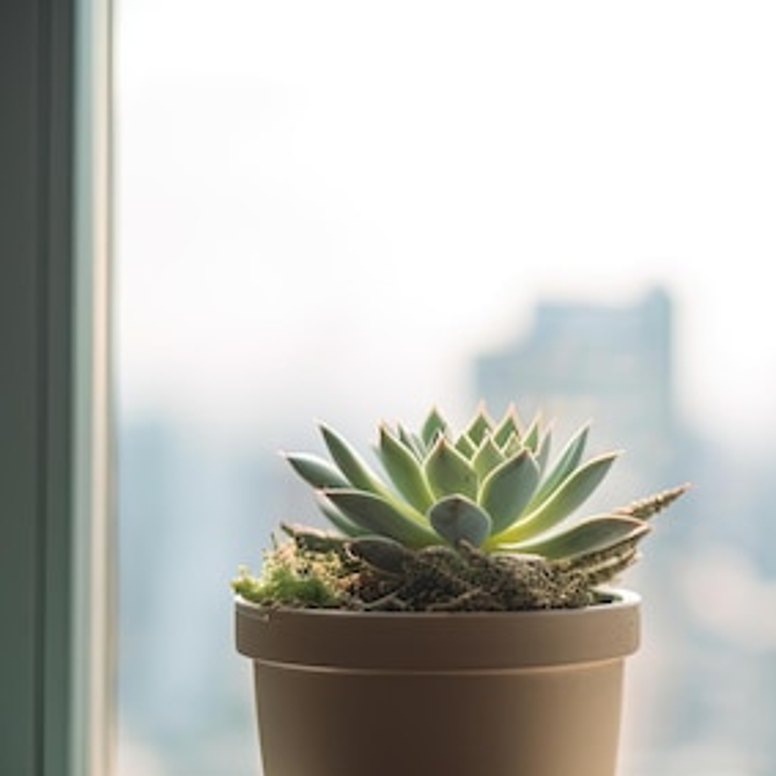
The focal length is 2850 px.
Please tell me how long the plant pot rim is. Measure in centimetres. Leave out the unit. 10.9
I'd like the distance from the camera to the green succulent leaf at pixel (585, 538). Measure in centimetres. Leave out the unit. 79.3
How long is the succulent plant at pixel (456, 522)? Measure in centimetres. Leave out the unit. 12.8
